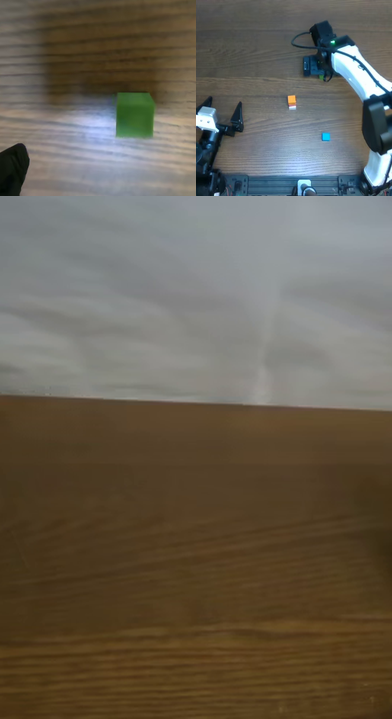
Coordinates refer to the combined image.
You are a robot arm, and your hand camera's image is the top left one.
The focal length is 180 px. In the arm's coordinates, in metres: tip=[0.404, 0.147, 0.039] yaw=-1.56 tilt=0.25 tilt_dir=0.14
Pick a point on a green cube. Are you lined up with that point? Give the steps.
Green cube: pixel (134, 115)
Going straight down, the gripper lands at: (115, 132)
Gap right in the image: about 0.013 m
Gap up in the image: about 0.013 m
Image right, in the arm's axes = (cos(yaw), sin(yaw)) = (cos(-1.56), sin(-1.56)) = (0.011, -1.000)
Image up, in the arm's axes = (-sin(yaw), cos(yaw)) = (1.000, 0.011)
Move = gap right * image right + gap up * image up = 0.013 * (0.011, -1.000) + 0.013 * (1.000, 0.011) = (0.013, -0.013) m
Target = tip + move = (0.404, 0.147) + (0.013, -0.013) = (0.417, 0.134) m
Length of the move = sqrt(0.013^2 + (-0.013)^2) = 0.018 m
Lined up (within 0.02 m)? 0.018 < 0.02, so yes
